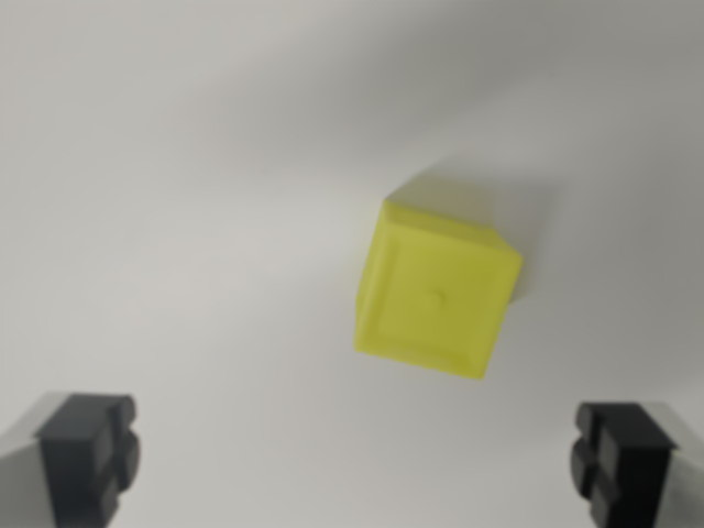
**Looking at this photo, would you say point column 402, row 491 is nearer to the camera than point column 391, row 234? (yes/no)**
no

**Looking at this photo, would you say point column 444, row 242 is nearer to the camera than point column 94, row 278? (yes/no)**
yes

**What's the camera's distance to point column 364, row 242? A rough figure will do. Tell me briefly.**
Point column 364, row 242 lies at roughly 27 centimeters from the camera.

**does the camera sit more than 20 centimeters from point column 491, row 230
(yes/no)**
yes

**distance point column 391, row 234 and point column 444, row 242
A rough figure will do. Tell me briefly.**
The estimated distance from point column 444, row 242 to point column 391, row 234 is 2 centimeters.

